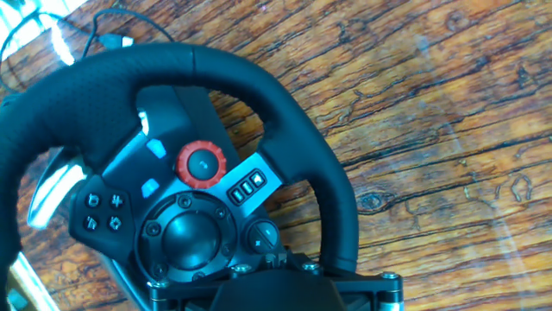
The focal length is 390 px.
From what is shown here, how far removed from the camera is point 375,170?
1.308 ft

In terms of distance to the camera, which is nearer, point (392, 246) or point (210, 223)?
point (210, 223)

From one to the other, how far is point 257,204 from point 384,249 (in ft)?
0.62

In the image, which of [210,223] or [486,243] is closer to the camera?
[210,223]

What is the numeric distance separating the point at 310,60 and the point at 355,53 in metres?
0.04

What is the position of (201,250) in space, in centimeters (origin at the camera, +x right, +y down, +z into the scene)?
(-5.5, 6.4, 27.7)

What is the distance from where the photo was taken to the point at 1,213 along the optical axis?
215 mm

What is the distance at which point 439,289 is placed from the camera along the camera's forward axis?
0.42 metres

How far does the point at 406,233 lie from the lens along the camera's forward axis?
41.1 cm

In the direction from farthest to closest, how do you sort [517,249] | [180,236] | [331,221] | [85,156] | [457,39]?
[517,249] > [457,39] > [331,221] > [180,236] > [85,156]

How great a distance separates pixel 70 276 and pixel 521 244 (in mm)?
566

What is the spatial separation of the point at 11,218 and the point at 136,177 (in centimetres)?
7.2

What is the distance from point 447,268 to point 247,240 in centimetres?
23.8

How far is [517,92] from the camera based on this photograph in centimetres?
34.6

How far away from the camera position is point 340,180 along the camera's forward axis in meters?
0.31

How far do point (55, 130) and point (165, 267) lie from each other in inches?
4.36

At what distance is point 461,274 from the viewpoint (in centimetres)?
41.1

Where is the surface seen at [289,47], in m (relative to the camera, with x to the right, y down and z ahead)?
(0.010, -0.110, 0.381)

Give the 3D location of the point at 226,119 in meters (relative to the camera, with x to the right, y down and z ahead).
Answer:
(-0.057, -0.045, 0.421)

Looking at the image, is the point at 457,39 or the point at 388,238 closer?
the point at 457,39

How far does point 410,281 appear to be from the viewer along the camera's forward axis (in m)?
0.43

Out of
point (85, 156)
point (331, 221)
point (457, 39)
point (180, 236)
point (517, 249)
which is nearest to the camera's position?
point (85, 156)

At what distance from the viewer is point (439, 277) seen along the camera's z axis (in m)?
0.42
